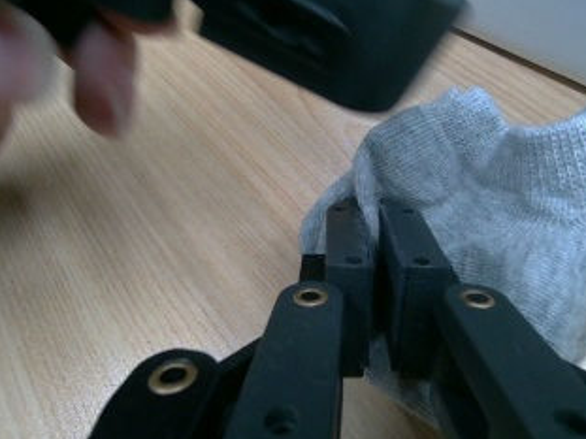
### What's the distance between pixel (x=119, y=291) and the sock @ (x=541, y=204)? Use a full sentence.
Pixel (x=119, y=291) and the sock @ (x=541, y=204) sit about 4.6 in from each other.

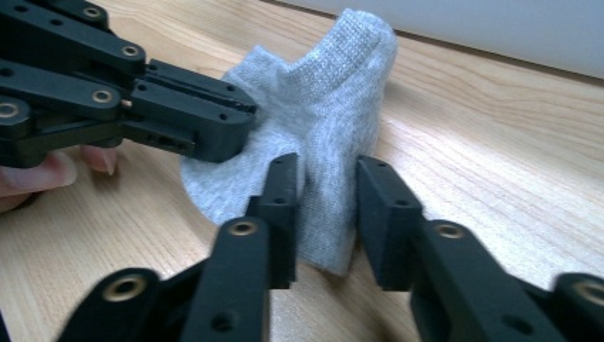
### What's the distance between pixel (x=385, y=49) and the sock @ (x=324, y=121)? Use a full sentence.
Pixel (x=385, y=49) and the sock @ (x=324, y=121) sit about 1.1 in from each other.

